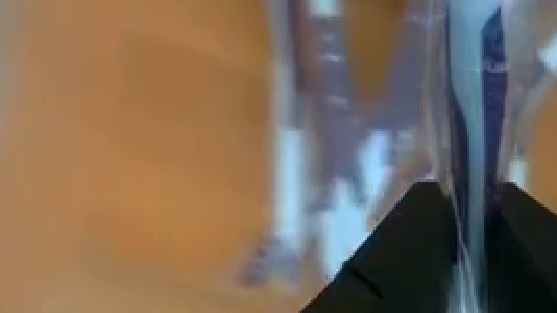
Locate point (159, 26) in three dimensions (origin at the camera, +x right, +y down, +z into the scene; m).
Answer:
(-0.038, -0.043, 0.233)

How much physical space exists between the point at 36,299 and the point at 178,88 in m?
0.11

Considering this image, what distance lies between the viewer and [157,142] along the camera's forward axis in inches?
9.94

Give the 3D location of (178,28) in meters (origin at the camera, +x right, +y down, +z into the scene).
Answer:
(-0.032, -0.043, 0.232)

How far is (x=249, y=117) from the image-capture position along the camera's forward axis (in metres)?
0.24

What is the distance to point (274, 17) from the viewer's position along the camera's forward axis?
22.5cm

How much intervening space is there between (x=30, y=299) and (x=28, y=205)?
4.2 cm

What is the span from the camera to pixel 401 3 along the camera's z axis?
21.4 centimetres

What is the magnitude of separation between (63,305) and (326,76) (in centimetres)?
14.2

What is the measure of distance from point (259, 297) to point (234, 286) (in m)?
0.01

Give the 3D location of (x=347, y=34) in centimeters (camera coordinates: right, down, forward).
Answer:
(2.3, -4.0, 22.2)

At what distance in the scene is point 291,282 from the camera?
269mm

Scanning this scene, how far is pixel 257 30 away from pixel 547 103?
101 millimetres

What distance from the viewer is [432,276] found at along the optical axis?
0.238 ft

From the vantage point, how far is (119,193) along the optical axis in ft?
0.86

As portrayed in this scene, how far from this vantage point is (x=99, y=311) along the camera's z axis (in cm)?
29.0

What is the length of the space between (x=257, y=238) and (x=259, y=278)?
18 millimetres

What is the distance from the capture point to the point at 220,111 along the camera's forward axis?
243 millimetres
